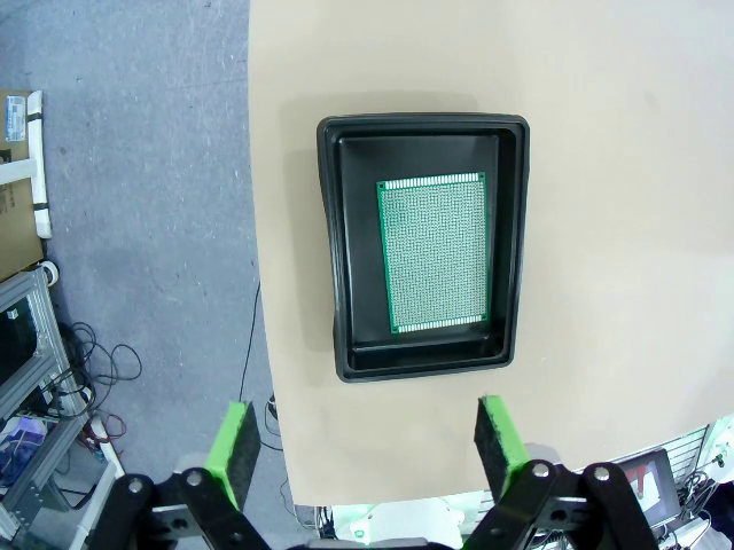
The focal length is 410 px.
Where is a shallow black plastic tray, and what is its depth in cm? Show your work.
Location: (365, 149)
Endpoints: (331, 249), (522, 241)
Size in the image = sqrt((522 - 331)^2 + (249 - 241)^2) = 191 px
True size: about 13.2 cm
Depth = focal length * true size / size in the image = 410 * 13.2 / 191 = 28.3 cm
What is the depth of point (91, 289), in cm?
117.2
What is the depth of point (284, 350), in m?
0.325
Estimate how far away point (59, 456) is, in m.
0.985
